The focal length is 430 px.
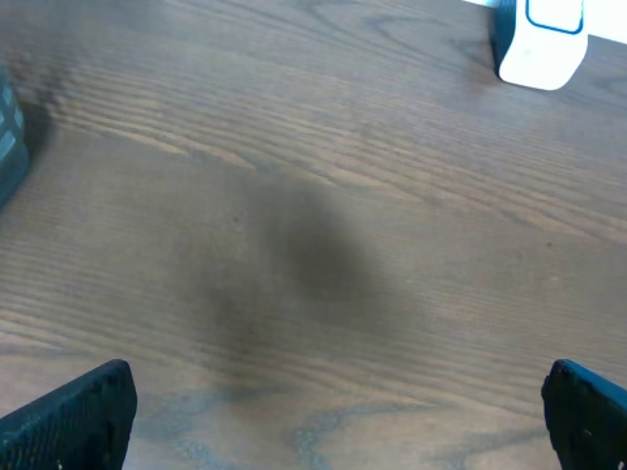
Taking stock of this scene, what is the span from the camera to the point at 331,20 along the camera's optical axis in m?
0.501

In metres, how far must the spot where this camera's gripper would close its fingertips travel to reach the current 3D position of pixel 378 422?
0.238

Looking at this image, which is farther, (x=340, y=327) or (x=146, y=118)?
(x=146, y=118)

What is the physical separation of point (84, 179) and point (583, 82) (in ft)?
1.894

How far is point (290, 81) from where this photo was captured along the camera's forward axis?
0.446 meters

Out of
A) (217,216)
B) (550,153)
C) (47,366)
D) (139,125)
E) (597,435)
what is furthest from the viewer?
(550,153)

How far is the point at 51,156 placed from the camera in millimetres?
366

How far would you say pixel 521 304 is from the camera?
1.197ft

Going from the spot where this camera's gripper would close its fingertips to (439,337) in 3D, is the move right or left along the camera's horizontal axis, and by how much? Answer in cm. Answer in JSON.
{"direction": "right", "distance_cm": 9.9}

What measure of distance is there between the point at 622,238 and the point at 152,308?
0.450 m

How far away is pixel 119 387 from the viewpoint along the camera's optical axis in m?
0.095

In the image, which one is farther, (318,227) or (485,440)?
(318,227)

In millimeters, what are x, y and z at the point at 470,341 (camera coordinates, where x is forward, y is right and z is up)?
(343, 130, -88)

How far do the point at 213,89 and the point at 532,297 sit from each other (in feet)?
1.185

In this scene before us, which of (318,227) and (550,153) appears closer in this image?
(318,227)

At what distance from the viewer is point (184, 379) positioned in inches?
11.88

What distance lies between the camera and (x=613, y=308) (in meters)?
0.376

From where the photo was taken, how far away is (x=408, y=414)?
0.311 metres

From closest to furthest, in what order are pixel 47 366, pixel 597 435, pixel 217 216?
1. pixel 597 435
2. pixel 47 366
3. pixel 217 216

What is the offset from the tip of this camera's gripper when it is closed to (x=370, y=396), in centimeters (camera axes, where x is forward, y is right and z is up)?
(21.8, 3.8, -8.6)

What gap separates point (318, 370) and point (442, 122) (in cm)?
29.4

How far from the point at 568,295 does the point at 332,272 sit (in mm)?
221

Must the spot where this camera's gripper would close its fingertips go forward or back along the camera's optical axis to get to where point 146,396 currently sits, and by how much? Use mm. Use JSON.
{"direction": "forward", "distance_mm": 198}

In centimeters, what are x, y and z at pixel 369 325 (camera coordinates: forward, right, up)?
(33.7, 4.5, -7.2)

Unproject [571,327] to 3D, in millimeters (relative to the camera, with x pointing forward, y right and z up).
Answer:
(362, 229, -82)

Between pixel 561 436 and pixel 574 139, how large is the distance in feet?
1.591

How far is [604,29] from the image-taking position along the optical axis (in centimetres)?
55.8
